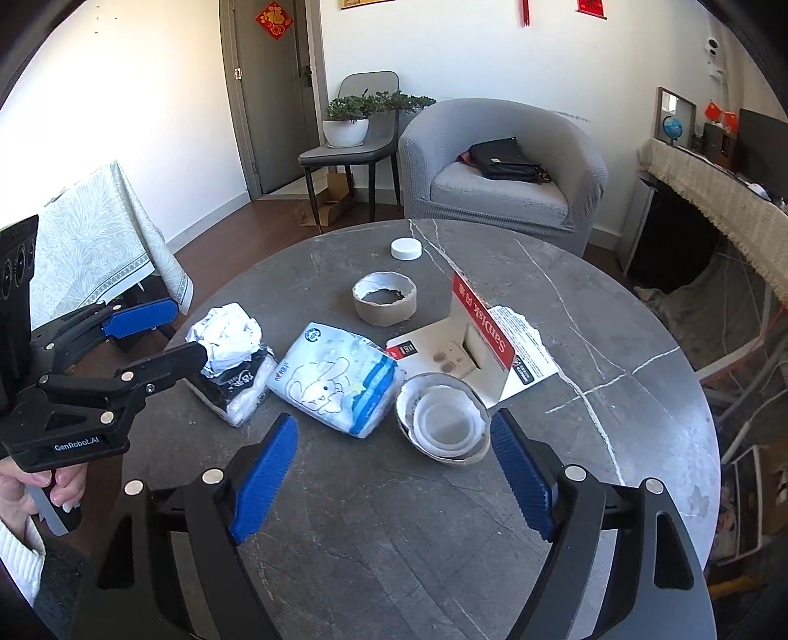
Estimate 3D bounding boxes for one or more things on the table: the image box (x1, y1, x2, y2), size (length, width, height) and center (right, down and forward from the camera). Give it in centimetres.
blue tissue pack: [268, 323, 399, 439], [7.3, 5.6, 2.3], [-3.3, 3.8, 17.9] cm

